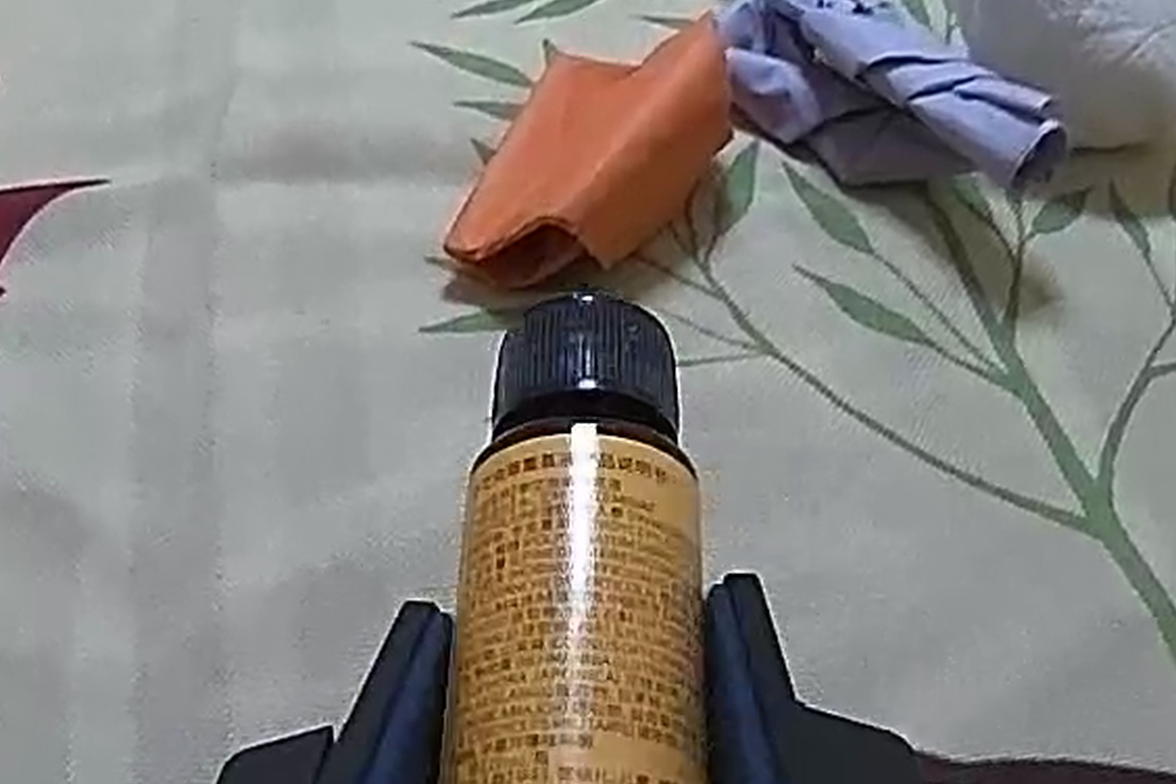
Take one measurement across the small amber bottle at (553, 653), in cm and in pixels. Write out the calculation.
True size ≈ 2.1 cm
Endpoints: (456, 650), (701, 660)
Size in pixels = sqrt((701 - 456)^2 + (660 - 650)^2) = 245 px
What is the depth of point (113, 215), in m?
0.207
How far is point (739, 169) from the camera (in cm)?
22.1
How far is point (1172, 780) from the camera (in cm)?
14.2
